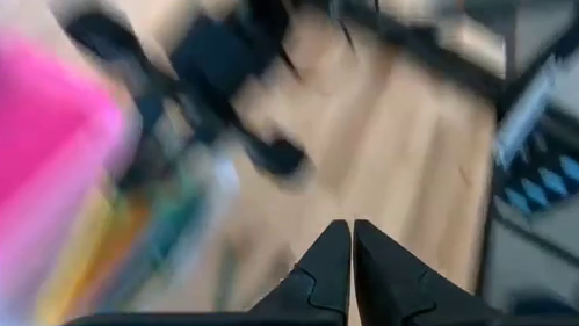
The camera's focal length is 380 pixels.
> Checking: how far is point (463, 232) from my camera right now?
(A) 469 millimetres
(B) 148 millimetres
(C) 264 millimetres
(A) 469 millimetres
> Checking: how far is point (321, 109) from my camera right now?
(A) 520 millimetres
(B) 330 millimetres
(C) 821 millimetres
(A) 520 millimetres
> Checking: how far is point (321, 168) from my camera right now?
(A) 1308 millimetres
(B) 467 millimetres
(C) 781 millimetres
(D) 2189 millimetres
(B) 467 millimetres
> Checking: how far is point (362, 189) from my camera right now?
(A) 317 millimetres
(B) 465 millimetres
(B) 465 millimetres
